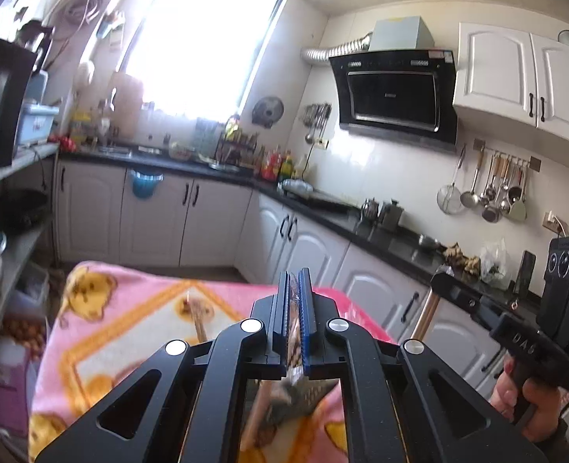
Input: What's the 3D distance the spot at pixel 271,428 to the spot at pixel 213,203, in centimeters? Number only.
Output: 133.2
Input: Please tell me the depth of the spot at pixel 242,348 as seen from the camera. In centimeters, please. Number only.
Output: 7.0
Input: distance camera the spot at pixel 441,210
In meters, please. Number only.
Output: 1.143
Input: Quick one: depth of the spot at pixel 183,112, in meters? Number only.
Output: 1.591
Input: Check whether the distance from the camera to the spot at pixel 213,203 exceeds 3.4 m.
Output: No
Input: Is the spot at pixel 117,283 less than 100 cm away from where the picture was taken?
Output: Yes
